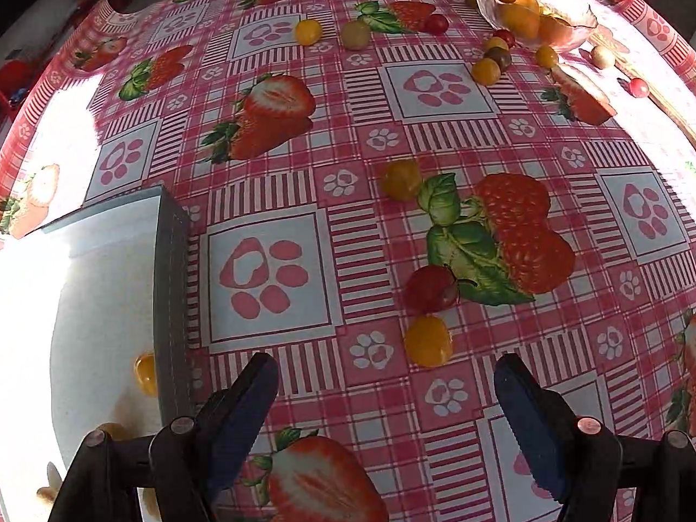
**I'd like to know the width of the yellow cherry tomato @ 426,341.
A: 0.033 meters B: 0.020 meters**
B: 0.020 meters

**What depth would a depth sensor at the camera report for the yellow cherry tomato @ 426,341?
A: 0.506 meters B: 0.213 meters C: 0.138 meters D: 0.328 meters**
C: 0.138 meters

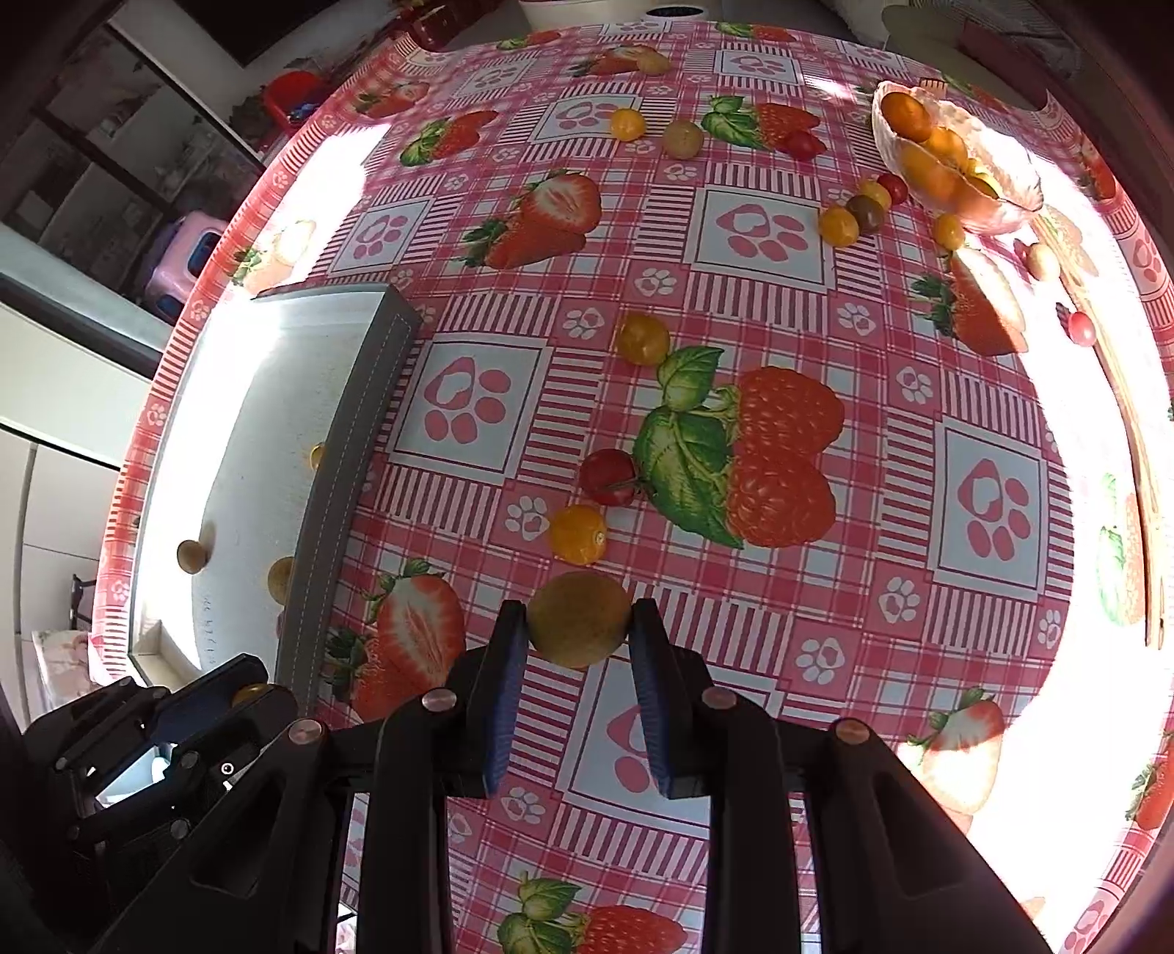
**I'd like to know the width of the red cherry tomato @ 609,478.
A: 0.049 meters B: 0.022 meters**
B: 0.022 meters

**What depth would a depth sensor at the camera report for the red cherry tomato @ 609,478?
A: 0.061 meters B: 0.163 meters C: 0.100 meters**
B: 0.163 meters

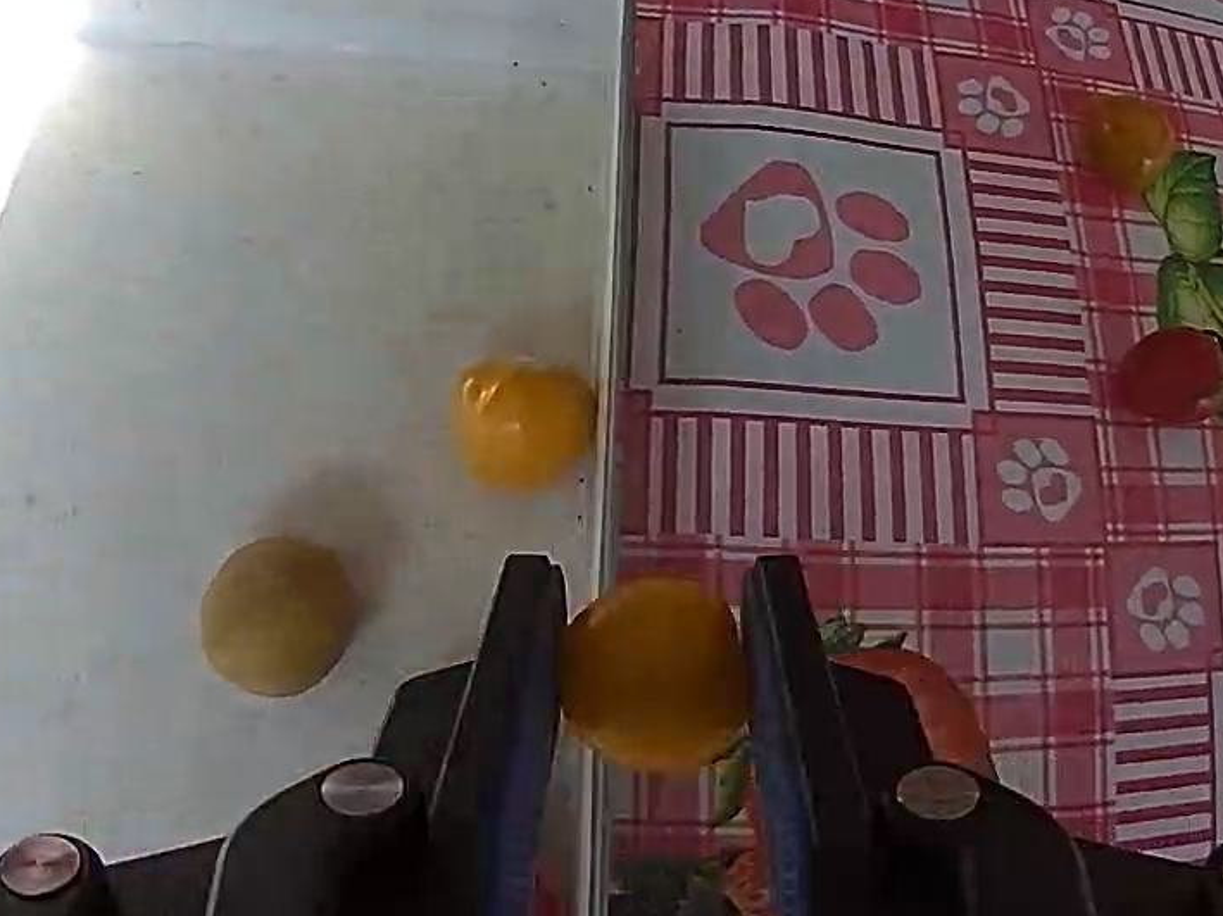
**I'd like to know the width of the small orange fruit @ 523,425.
A: 0.025 meters B: 0.012 meters**
A: 0.025 meters

**What depth would a depth sensor at the camera report for the small orange fruit @ 523,425?
A: 0.181 meters B: 0.318 meters**
A: 0.181 meters

